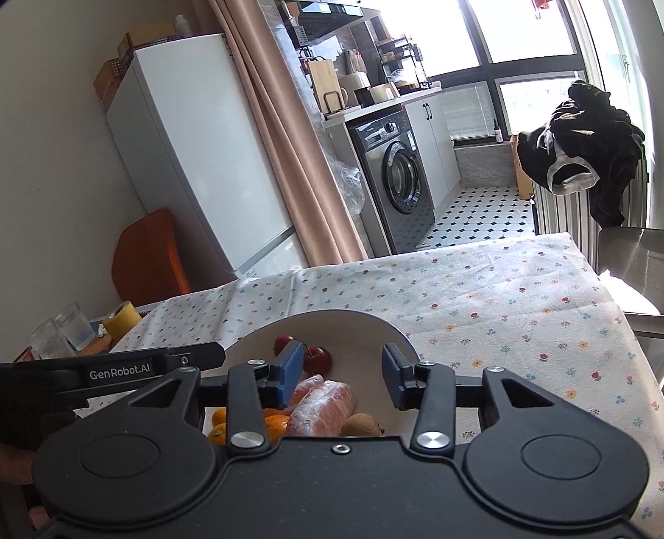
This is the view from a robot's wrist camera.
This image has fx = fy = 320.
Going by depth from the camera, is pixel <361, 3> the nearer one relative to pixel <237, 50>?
No

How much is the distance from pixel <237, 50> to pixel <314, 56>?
Roughly 0.63 m.

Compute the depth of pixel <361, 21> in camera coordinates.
1.90 m, roughly.

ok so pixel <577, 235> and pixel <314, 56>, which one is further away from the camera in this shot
Pixel <314, 56> is farther.

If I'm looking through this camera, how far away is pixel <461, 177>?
Somewhere near 2.46 m.

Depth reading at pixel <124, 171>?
Depth: 1.16 m.

